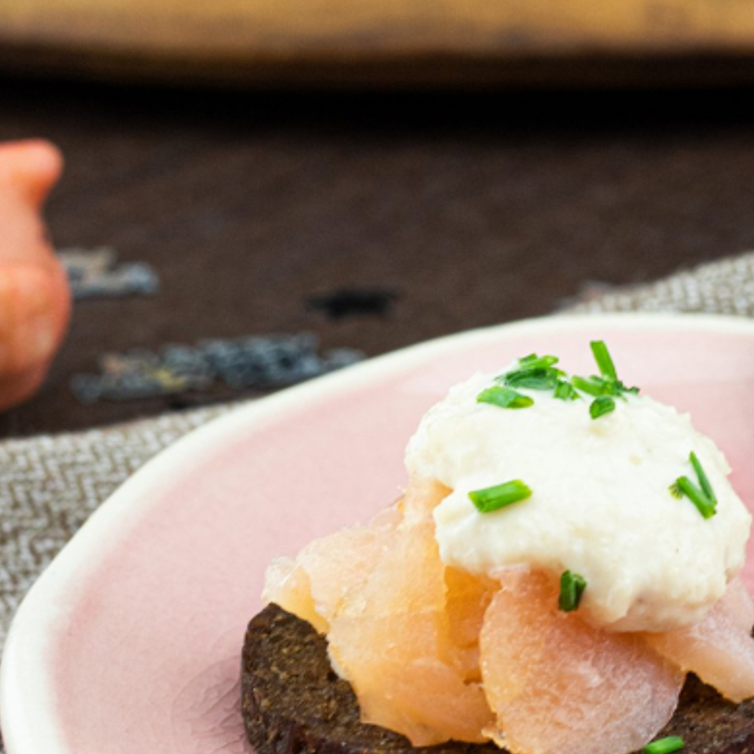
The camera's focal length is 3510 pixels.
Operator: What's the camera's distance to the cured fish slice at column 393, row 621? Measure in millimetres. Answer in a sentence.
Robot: From the lens, the cured fish slice at column 393, row 621 is about 298 millimetres away.
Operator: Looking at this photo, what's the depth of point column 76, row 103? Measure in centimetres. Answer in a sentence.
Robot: Along the camera's viewing axis, point column 76, row 103 is 44.9 centimetres out.
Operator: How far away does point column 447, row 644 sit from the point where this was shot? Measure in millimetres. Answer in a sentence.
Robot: The camera is separated from point column 447, row 644 by 297 millimetres.
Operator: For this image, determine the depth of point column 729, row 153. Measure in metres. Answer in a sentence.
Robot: The distance from the camera to point column 729, row 153 is 0.431 metres.
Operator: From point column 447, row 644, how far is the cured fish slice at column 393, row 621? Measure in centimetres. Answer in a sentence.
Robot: The distance separating point column 447, row 644 and the cured fish slice at column 393, row 621 is roughly 0.5 centimetres.
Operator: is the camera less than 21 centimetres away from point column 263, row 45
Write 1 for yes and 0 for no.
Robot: 0
